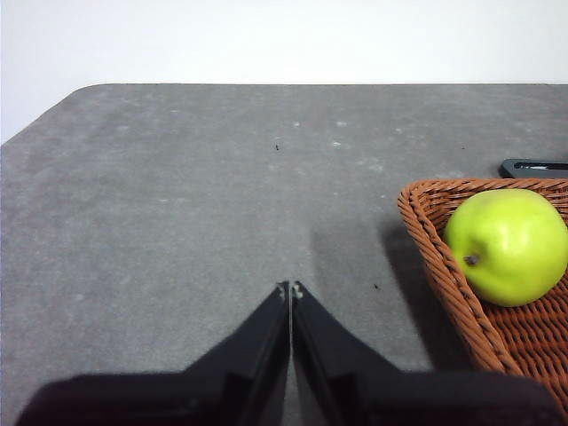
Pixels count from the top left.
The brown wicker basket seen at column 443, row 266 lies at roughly 223 millimeters from the camera.
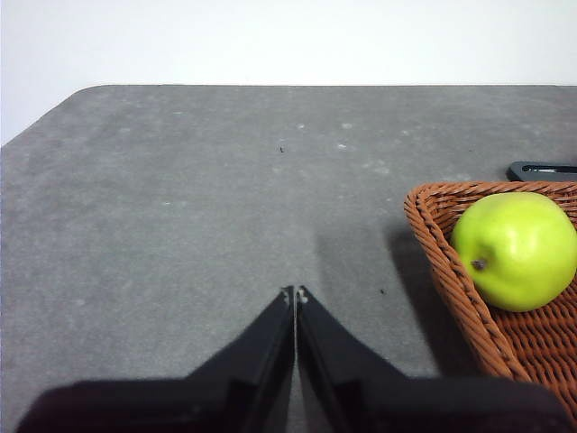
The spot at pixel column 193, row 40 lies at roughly 683 millimeters from the camera.
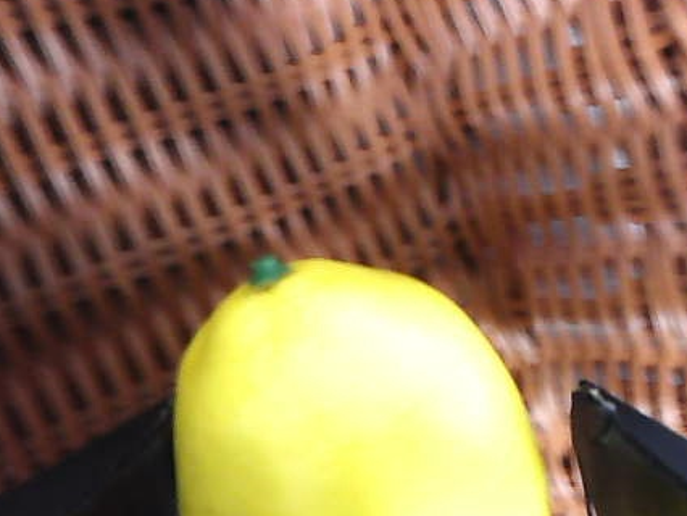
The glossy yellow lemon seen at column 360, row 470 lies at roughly 99 millimeters from the camera.
